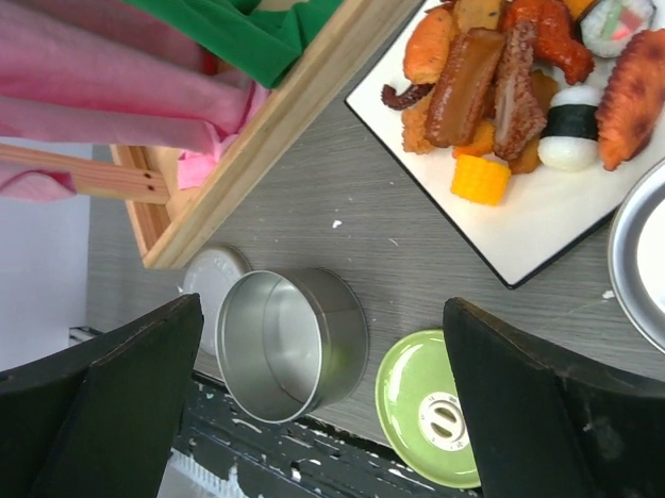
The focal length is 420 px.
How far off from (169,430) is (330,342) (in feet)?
0.710

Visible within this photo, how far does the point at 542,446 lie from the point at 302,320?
0.340 metres

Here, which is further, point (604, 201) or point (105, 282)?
point (105, 282)

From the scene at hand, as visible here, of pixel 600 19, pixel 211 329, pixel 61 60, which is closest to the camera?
pixel 600 19

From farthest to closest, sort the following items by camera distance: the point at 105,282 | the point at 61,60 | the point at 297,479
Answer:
1. the point at 105,282
2. the point at 297,479
3. the point at 61,60

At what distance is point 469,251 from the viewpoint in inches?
12.43

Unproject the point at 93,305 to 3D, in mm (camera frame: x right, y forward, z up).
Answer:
(-432, 743, -103)

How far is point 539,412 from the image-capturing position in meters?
0.083

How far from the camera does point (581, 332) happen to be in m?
0.268

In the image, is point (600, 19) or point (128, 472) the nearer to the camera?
point (128, 472)

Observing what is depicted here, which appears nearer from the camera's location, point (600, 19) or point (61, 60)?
point (600, 19)

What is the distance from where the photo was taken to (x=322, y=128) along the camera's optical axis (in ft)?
1.351

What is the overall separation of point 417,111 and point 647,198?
0.145 m

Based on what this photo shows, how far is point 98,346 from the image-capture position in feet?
0.310

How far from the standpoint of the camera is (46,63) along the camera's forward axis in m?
0.285

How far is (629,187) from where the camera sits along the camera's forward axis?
0.791 ft

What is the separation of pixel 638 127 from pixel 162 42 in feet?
1.195

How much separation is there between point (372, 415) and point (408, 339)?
8.7 centimetres

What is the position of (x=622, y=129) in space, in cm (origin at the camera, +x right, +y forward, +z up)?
(15.4, 22.1, 6.3)

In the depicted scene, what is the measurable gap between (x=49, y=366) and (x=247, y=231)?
40.1 cm

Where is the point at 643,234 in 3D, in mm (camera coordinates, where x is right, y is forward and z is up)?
(184, 247, 8)

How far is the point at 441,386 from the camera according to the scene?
31.4 cm

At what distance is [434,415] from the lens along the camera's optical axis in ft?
1.032
